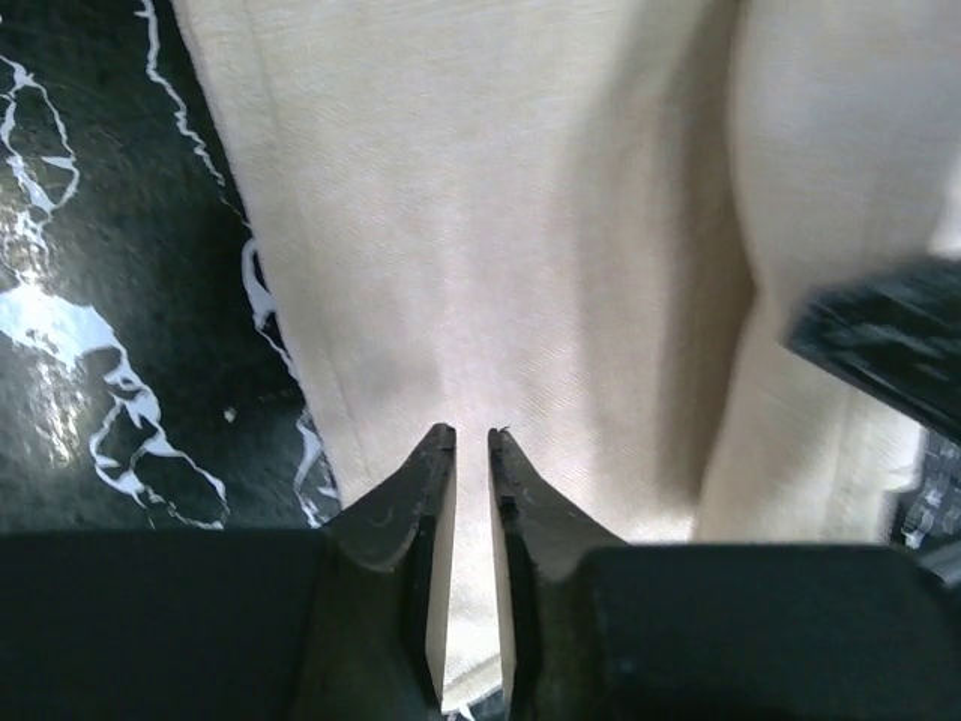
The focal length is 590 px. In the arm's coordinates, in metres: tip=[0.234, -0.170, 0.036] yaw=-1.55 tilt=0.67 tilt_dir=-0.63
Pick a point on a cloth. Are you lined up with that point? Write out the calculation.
Cloth: at (521, 229)
Going straight down, the gripper lands at: (431, 398)
Error right in the image: about 0.026 m
Error up in the image: about 0.048 m
Image right, in the arm's axes = (cos(yaw), sin(yaw)) = (cos(-1.55), sin(-1.55)) = (0.021, -1.000)
Image up, in the arm's axes = (-sin(yaw), cos(yaw)) = (1.000, 0.021)
Move = error right * image right + error up * image up = 0.026 * (0.021, -1.000) + 0.048 * (1.000, 0.021) = (0.049, -0.025) m
Target = tip + move = (0.234, -0.170) + (0.049, -0.025) = (0.283, -0.195) m
Length of the move = sqrt(0.049^2 + (-0.025)^2) = 0.055 m
Lined up (within 0.02 m)? 0.055 >= 0.02, so no
